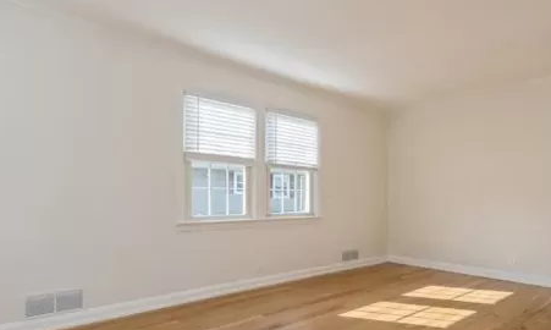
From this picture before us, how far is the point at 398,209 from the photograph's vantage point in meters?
6.29

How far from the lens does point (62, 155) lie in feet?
11.0

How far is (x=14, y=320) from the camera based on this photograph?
302 centimetres

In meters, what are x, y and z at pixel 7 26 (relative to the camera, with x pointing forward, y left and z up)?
(3.17, 1.91, 0.98)

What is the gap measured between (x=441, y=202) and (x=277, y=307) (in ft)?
10.4

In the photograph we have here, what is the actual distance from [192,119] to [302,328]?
2.27 m

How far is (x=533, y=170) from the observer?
192 inches

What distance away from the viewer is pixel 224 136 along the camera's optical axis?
4.47 m

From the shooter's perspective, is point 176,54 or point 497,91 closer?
point 176,54

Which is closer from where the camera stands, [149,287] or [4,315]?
[4,315]

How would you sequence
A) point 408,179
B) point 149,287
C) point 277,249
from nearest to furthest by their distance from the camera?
point 149,287 → point 277,249 → point 408,179

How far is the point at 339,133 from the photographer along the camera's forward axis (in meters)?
5.77

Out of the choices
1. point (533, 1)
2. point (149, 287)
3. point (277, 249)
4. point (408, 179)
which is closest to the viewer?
point (533, 1)

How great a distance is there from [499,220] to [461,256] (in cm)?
72

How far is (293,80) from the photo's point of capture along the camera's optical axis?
16.5 feet

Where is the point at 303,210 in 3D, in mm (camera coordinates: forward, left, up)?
(5362, -377, -611)

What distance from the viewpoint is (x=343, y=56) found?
165 inches

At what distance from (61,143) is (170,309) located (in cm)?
168

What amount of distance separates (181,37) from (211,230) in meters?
1.86

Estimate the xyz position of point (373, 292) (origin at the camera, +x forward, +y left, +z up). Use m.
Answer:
(4.34, -1.07, -1.39)

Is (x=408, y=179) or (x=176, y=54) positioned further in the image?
(x=408, y=179)

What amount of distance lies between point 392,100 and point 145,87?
3561 mm

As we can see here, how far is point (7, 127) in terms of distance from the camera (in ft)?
10.2
